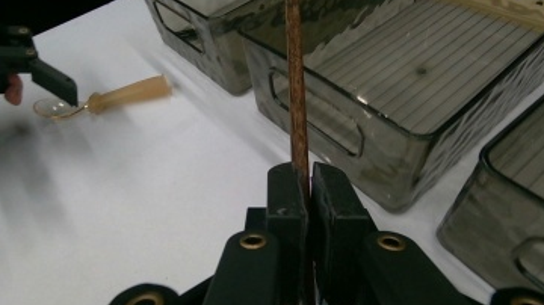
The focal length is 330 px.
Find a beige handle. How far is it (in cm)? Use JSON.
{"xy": [151, 88], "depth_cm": 31.0}
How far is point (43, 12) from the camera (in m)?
0.479
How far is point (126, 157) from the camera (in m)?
0.278
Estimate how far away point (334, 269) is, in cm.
7.6
